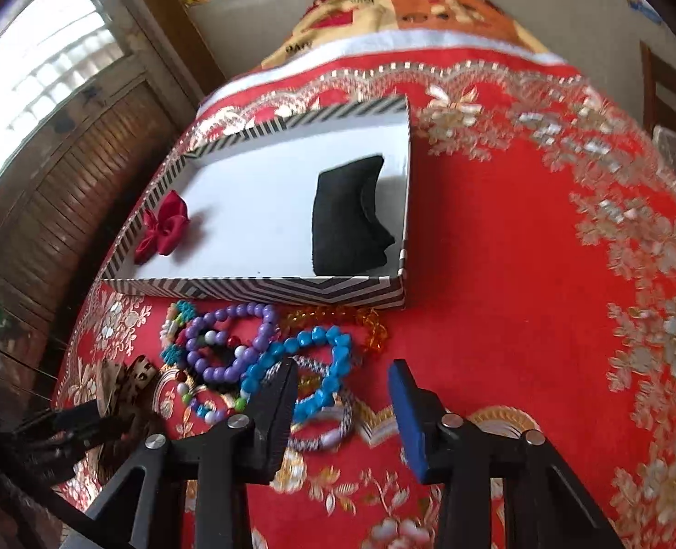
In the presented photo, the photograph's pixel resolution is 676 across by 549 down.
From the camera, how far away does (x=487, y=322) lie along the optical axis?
0.474 ft

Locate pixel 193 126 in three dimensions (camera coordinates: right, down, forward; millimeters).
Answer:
(-295, -311, 471)

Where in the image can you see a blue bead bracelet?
[321,373]

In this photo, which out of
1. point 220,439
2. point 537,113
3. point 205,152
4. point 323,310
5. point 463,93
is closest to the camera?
point 220,439

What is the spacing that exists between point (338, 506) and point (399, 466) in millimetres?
40

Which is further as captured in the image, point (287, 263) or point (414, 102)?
point (414, 102)

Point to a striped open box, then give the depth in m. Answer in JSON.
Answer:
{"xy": [261, 288], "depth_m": 0.168}

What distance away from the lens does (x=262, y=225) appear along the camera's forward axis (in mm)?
245

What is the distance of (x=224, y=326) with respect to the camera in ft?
0.645

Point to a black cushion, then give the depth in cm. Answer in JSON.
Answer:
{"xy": [349, 218], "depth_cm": 16.9}

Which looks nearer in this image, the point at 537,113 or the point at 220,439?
the point at 220,439

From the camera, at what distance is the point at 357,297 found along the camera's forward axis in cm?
15.6

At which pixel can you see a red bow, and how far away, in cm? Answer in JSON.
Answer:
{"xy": [160, 226], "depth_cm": 27.8}

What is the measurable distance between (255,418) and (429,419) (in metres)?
0.053

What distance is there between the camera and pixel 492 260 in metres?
0.164

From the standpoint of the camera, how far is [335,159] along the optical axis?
0.882 feet

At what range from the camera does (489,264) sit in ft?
0.536

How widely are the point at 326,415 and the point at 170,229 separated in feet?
0.855

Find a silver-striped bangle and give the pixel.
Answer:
[326,428]

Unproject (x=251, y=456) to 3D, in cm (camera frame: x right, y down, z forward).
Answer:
(-2.4, 4.9, 6.3)

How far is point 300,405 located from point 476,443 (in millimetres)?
99

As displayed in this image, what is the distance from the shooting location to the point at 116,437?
138 millimetres
